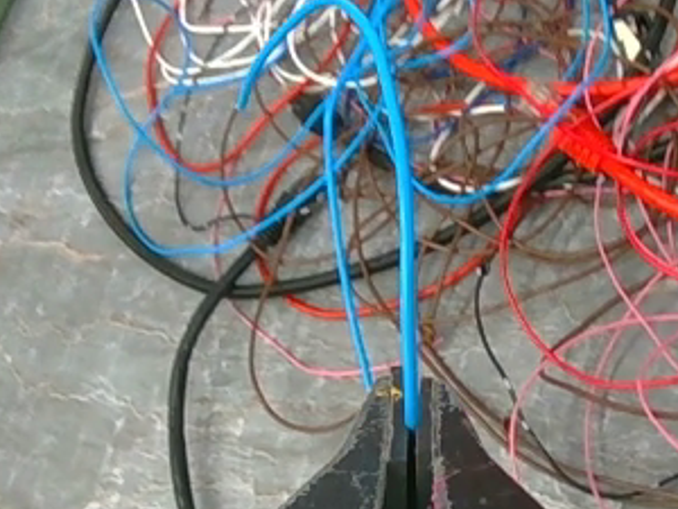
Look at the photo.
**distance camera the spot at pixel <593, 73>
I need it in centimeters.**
30.8 cm

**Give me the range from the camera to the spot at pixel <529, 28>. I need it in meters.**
0.351 m

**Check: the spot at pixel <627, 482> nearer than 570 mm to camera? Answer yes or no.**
Yes

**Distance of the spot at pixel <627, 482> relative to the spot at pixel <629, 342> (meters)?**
0.047 m

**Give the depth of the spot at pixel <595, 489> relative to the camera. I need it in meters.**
0.265 m

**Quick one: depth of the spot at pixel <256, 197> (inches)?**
15.4 in

